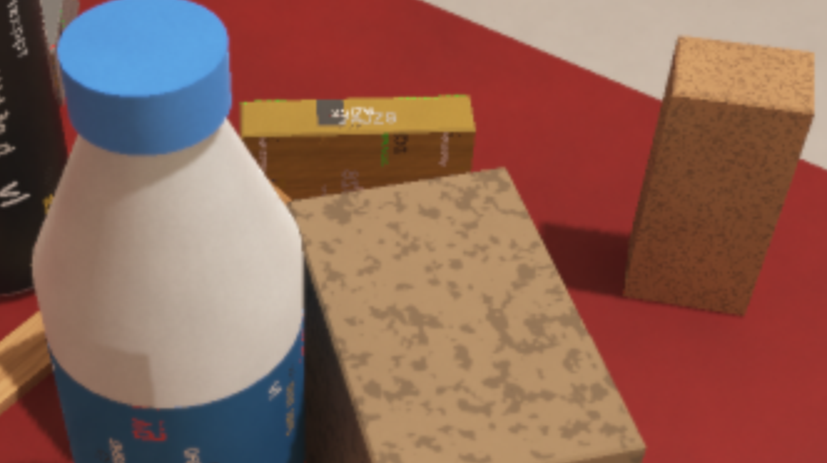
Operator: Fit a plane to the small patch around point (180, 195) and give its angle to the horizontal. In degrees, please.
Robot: 66
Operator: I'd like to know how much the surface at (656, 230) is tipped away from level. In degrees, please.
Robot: 90
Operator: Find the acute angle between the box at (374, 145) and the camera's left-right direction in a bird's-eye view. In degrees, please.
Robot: 5
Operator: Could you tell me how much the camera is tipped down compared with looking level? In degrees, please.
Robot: 43
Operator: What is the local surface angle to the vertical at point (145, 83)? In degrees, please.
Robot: 88
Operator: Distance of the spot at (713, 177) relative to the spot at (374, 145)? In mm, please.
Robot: 111
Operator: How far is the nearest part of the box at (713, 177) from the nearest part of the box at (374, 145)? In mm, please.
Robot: 56
